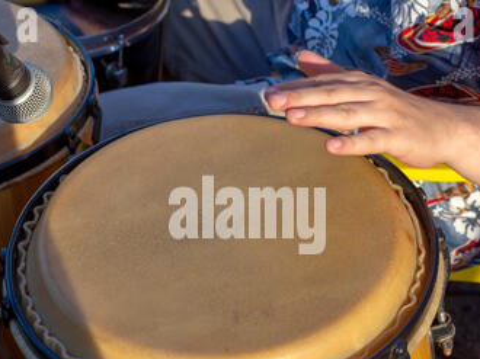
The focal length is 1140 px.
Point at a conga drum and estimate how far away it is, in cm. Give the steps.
Position in the image: (226, 285)
Edges: (8, 276), (440, 298)
Size in pixels = √((440 − 8)² + (298 − 276)²) = 433 px
Physical size ≈ 29.6 cm
Distance = focal length × physical size ÷ size in pixels = 1140 × 29.6 ÷ 433 = 77.9 cm
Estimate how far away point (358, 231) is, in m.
0.80
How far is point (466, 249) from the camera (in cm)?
105.9
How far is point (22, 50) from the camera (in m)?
0.94
